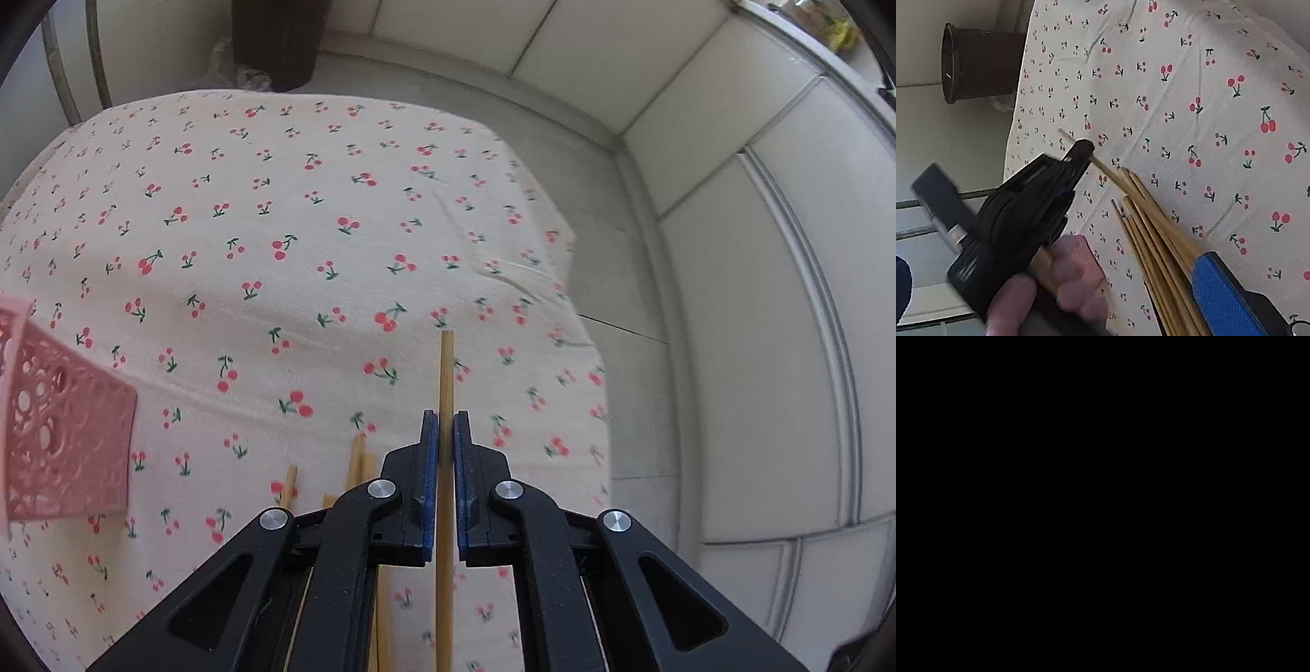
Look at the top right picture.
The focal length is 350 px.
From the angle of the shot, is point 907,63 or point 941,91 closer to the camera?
point 907,63

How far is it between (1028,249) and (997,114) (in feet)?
3.537

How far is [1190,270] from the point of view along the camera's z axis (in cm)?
28.7

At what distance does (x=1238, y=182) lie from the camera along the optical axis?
0.243 meters

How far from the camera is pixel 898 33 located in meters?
0.985

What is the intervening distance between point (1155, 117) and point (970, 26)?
41.59 inches

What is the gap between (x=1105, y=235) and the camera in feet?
1.328

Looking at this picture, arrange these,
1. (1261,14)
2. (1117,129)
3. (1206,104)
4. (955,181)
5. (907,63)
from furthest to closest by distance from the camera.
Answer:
(907,63), (955,181), (1261,14), (1117,129), (1206,104)

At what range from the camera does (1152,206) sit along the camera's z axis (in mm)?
323

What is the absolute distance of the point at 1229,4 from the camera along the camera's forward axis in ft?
0.893

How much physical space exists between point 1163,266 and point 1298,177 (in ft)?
0.518

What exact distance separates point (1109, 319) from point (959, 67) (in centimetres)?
81.5

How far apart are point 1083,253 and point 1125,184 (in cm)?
13.1

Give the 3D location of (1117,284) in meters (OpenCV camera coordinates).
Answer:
(0.019, 0.136, 0.396)

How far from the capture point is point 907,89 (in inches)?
45.50

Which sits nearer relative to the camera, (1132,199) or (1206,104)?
(1206,104)

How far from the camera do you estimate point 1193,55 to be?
0.862 feet

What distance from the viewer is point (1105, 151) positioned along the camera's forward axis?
0.380 m

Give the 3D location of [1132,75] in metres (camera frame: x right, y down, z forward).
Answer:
(0.029, -0.089, 0.330)

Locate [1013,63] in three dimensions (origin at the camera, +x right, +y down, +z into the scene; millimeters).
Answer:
(-271, -324, 1028)

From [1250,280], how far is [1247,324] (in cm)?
18.1

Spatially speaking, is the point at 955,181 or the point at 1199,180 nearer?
the point at 1199,180

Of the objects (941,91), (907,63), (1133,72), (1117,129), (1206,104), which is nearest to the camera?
(1206,104)
